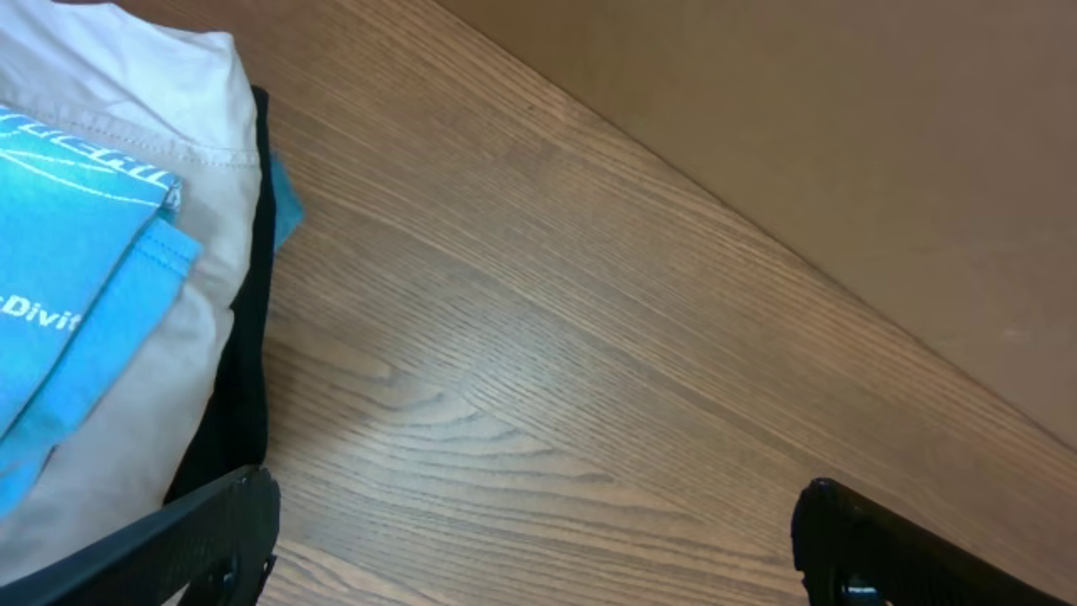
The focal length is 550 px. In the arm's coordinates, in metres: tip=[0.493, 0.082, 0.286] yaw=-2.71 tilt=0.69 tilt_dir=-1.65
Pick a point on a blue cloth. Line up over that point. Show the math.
Blue cloth: at (125, 317)
Going straight down, the gripper lands at: (374, 405)
Offset right in the image ~ -0.106 m
Offset up in the image ~ 0.041 m
Image right, in the arm's axes = (cos(yaw), sin(yaw)) = (cos(-2.71), sin(-2.71)) = (-0.908, -0.418)
Image up, in the arm's axes = (-sin(yaw), cos(yaw)) = (0.418, -0.908)
Move = offset right * image right + offset up * image up = -0.106 * (-0.908, -0.418) + 0.041 * (0.418, -0.908) = (0.113, 0.007) m
Target = tip + move = (0.493, 0.082) + (0.113, 0.007) = (0.606, 0.089) m
Length of the move = sqrt(0.113**2 + 0.007**2) = 0.113 m
Lined up already (within 0.02 m)? 0.113 >= 0.02, so no
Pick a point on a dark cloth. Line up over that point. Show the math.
Dark cloth: at (229, 440)
Going straight down, the gripper lands at: (374, 405)
Offset right in the image ~ -0.077 m
Offset up in the image ~ -0.014 m
Image right, in the arm's axes = (cos(yaw), sin(yaw)) = (cos(-2.71), sin(-2.71)) = (-0.908, -0.418)
Image up, in the arm's axes = (-sin(yaw), cos(yaw)) = (0.418, -0.908)
Move = offset right * image right + offset up * image up = -0.077 * (-0.908, -0.418) + (-0.014) * (0.418, -0.908) = (0.064, 0.045) m
Target = tip + move = (0.493, 0.082) + (0.064, 0.045) = (0.557, 0.127) m
Length of the move = sqrt(0.064**2 + 0.045**2) = 0.078 m
Lined up already (within 0.02 m)? 0.078 >= 0.02, so no
